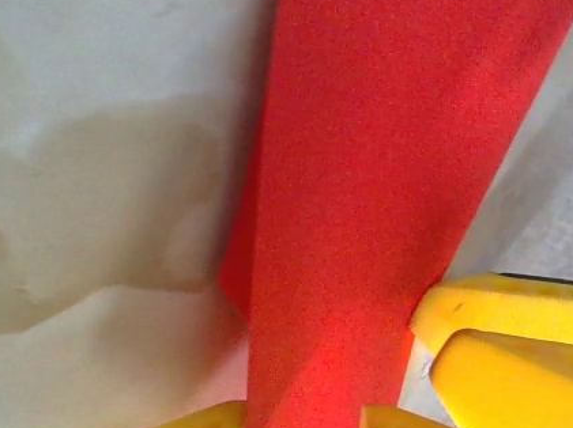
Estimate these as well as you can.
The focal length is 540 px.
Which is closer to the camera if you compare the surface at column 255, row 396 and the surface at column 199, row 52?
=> The surface at column 199, row 52
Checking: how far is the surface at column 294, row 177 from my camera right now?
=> Around 8cm
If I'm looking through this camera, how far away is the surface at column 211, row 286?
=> Around 8cm
